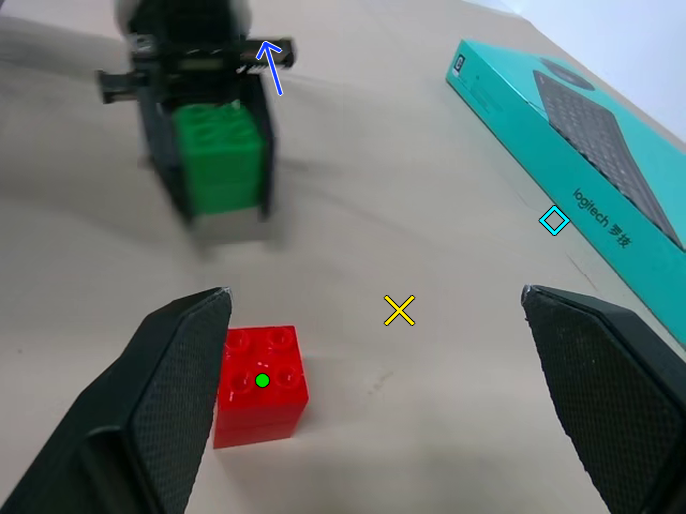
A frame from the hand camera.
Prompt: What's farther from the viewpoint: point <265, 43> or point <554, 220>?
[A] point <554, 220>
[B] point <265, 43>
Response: A

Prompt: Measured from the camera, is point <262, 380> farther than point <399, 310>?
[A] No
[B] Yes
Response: A

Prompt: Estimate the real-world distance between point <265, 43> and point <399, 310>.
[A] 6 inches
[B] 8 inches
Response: A

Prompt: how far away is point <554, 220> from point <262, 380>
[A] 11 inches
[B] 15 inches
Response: A

